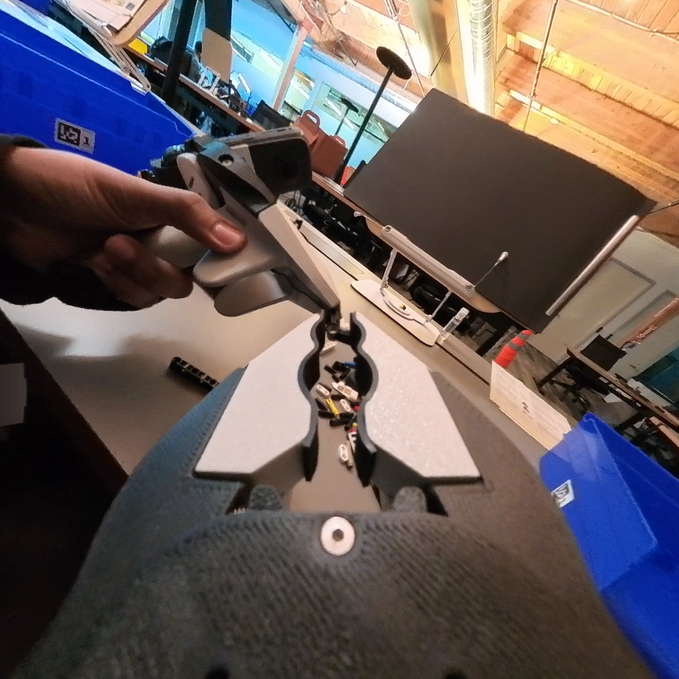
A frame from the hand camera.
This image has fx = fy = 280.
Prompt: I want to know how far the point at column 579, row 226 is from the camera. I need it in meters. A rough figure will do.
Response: It's 0.49 meters away.

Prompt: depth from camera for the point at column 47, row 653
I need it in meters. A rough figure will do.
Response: It's 0.04 meters away.

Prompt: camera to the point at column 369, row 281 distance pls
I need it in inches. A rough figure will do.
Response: 29 inches.

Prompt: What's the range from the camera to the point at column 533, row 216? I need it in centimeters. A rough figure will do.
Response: That's 51 centimeters.

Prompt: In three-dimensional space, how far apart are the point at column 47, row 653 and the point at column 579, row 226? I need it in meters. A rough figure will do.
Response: Around 0.69 meters.

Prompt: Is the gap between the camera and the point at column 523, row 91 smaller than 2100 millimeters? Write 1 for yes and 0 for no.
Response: 0

